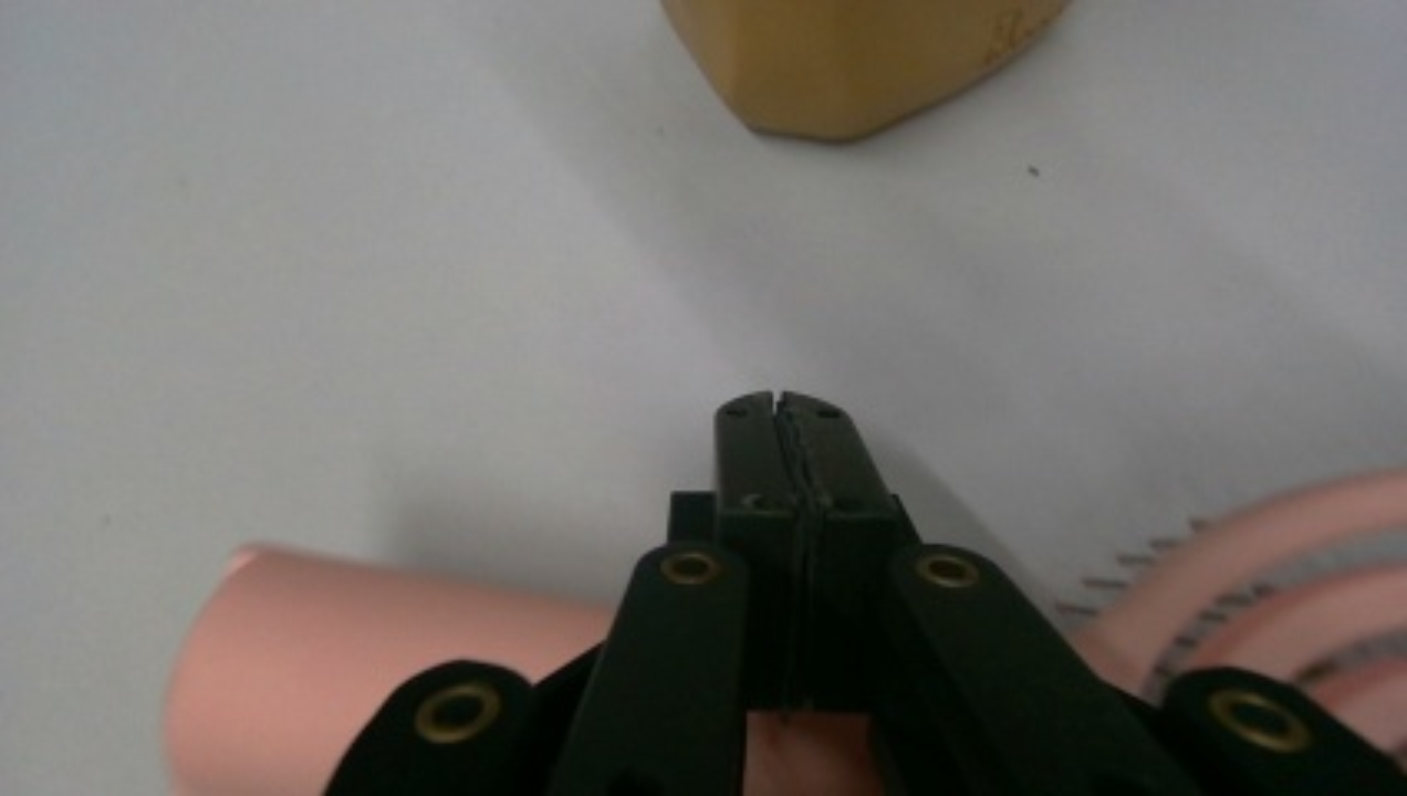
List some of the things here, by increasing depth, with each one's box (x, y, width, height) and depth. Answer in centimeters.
- pink hair brush: [1072, 471, 335, 285], 10.2 cm
- yellow bottle: [664, 0, 405, 139], 12.1 cm

